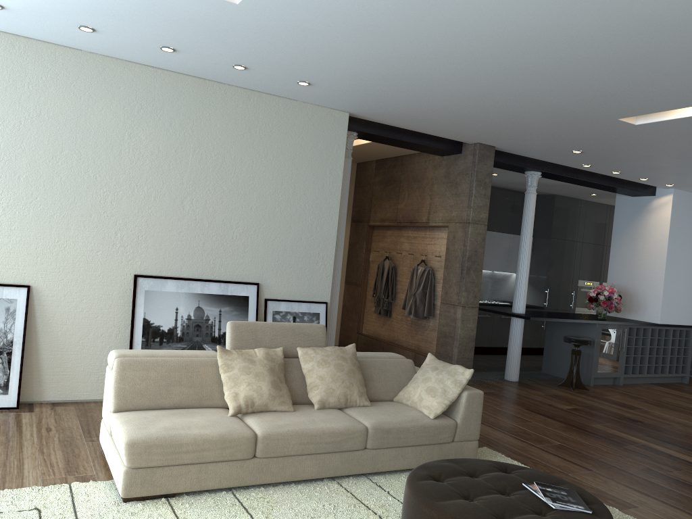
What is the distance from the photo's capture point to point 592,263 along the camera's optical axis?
11629mm

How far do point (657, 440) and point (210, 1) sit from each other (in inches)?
219

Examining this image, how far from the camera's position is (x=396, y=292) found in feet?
28.3

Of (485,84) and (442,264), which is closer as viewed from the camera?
(485,84)

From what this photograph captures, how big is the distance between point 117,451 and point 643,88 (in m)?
4.49

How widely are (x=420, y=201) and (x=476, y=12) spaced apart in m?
4.64

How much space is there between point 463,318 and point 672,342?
4413 millimetres

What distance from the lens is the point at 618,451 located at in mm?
5369

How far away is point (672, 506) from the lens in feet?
13.6

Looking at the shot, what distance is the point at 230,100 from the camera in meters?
5.69

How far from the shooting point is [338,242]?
6.81 meters

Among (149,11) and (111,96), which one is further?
(111,96)

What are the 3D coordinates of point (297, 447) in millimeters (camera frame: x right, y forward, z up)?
(-304, 3770, -1184)

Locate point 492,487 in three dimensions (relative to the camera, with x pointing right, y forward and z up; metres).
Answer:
(0.78, 3.19, -1.21)

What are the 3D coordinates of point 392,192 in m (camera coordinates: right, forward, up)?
(0.68, 8.72, 0.98)

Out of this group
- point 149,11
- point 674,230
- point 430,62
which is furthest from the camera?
point 674,230

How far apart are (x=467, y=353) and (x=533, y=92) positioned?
11.3 feet

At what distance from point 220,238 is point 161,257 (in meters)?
0.58

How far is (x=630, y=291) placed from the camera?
9547mm

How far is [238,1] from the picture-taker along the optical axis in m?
3.73

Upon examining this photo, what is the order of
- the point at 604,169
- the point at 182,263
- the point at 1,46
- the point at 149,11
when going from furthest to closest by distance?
the point at 604,169
the point at 182,263
the point at 1,46
the point at 149,11

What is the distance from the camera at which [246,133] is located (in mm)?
5788

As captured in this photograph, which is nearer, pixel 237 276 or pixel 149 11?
pixel 149 11
